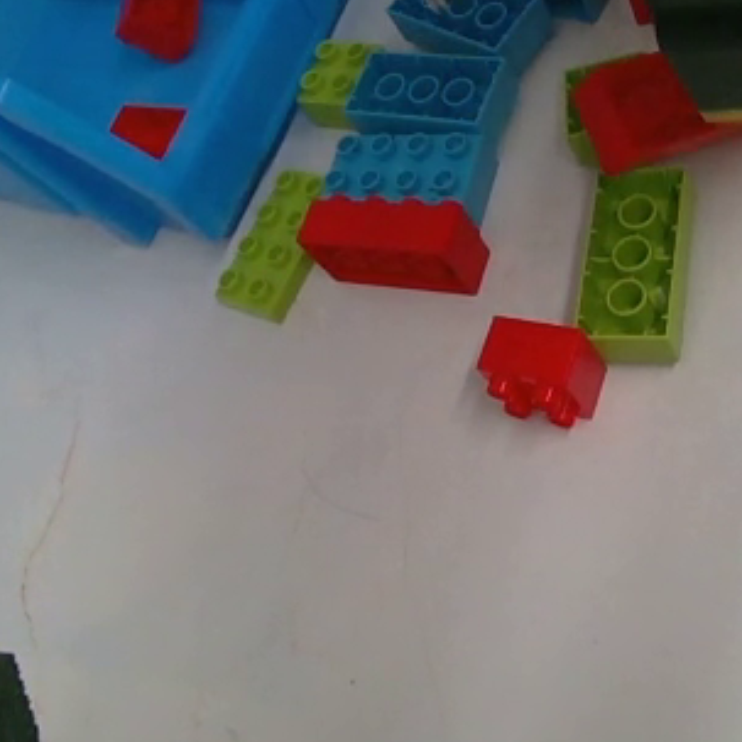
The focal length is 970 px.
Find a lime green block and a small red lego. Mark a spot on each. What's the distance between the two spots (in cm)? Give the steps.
Lime green block: pixel (633, 297), depth ~ 31.4 cm
Small red lego: pixel (539, 366), depth ~ 29.8 cm
Difference across the image ~ 3.8 cm
Depth difference = 31.4 - 29.8 = 1.6 cm
Distance = sqrt(difference across the image**2 + depth difference**2) = sqrt(3.8**2 + 1.6**2) = 4.1 cm
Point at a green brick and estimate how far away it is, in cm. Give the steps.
Location: (331, 77)
Edge pixels: (317, 124), (348, 41)
Size in pixels = sqrt((348 - 317)**2 + (124 - 41)**2) = 89 px
True size ~ 3.8 cm
Depth = focal length * true size / size in pixels = 970 * 3.8 / 89 = 41.4 cm
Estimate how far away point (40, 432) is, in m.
0.41
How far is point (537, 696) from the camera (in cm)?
28.7
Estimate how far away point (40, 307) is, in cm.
44.1
